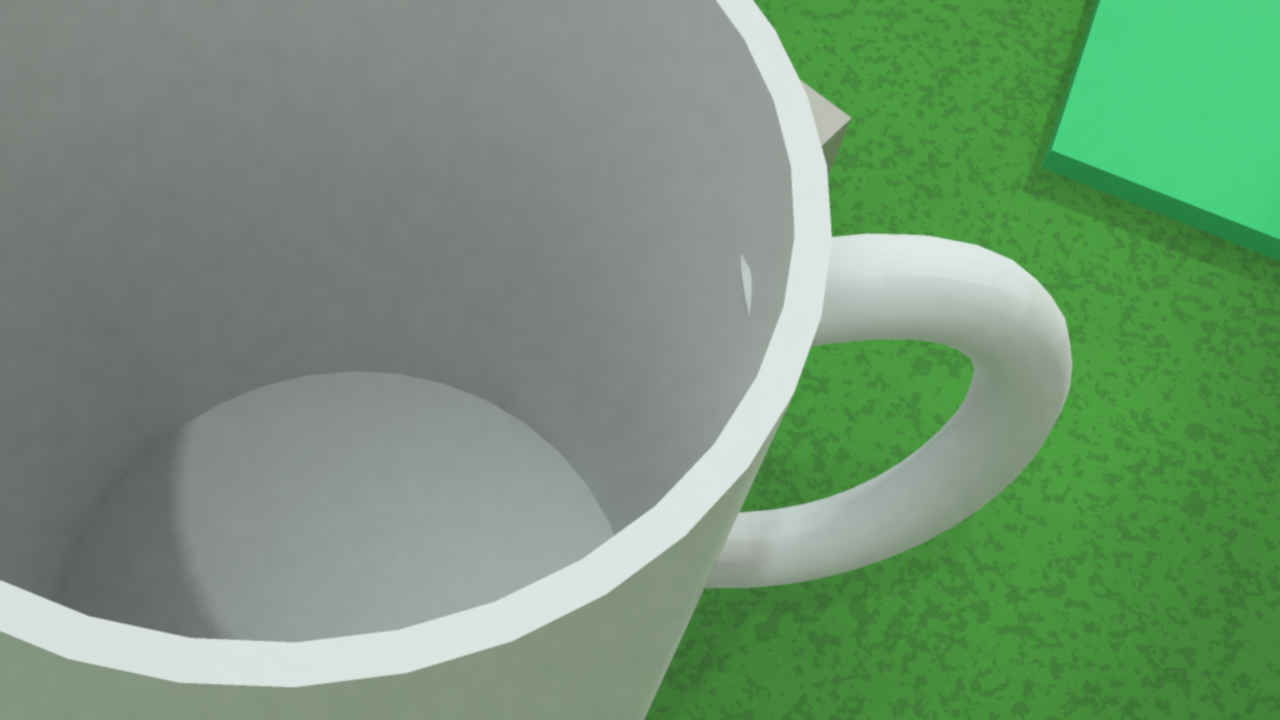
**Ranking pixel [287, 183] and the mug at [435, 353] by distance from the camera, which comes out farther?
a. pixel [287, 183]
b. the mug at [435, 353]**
b.

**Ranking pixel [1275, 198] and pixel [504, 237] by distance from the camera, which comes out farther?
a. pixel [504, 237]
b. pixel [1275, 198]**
b.

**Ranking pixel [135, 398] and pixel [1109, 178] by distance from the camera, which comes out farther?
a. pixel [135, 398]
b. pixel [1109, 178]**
b.

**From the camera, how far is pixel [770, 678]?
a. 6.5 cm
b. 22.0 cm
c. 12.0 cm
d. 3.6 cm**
b.

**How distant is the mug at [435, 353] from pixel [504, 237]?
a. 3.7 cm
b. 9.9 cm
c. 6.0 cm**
a.

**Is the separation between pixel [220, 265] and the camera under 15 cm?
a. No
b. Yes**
a.

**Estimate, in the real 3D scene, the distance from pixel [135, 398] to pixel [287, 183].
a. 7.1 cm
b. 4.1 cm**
b.

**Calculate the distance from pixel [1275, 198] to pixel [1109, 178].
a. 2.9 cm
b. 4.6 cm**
a.

